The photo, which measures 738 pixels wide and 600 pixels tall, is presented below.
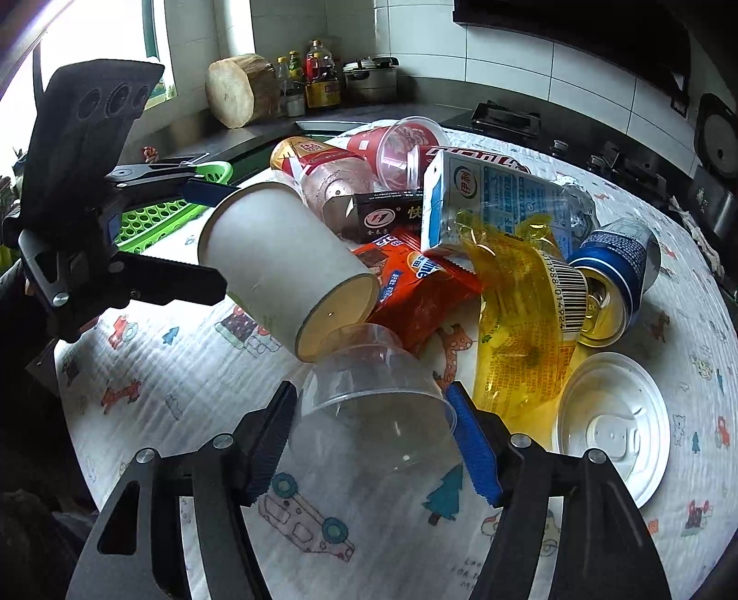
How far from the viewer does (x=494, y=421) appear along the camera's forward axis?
85 mm

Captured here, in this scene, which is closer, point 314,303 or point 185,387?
point 314,303

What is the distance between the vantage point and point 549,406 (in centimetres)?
12.9

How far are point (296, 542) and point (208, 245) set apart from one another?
0.499ft

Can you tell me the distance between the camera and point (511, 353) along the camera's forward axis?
118mm

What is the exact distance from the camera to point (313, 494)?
113 millimetres

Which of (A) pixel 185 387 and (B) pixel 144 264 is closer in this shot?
(B) pixel 144 264

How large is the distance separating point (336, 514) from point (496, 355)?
4.15 inches

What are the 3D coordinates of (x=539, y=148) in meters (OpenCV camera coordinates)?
(0.430, -0.415, 0.527)

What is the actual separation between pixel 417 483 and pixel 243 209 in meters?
0.16

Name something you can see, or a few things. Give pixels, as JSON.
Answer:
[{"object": "white plastic lid", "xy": [614, 425]}, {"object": "blue can", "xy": [618, 277]}, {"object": "clear plastic cup", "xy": [374, 416]}]

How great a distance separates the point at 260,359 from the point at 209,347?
43 mm

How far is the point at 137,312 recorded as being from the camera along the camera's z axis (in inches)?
7.76

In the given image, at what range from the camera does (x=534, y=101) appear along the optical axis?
67.1cm

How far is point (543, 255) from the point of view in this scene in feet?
0.37

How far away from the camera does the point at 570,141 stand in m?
0.66

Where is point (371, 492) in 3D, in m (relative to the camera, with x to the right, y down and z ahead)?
(0.001, 0.082, 0.113)

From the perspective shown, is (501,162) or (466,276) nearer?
(466,276)
